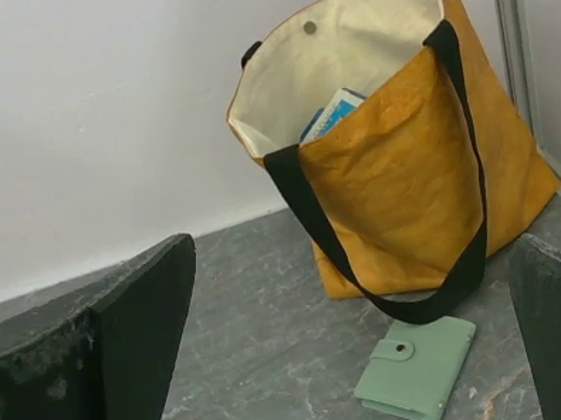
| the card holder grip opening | 82 mm |
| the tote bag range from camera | 472 mm |
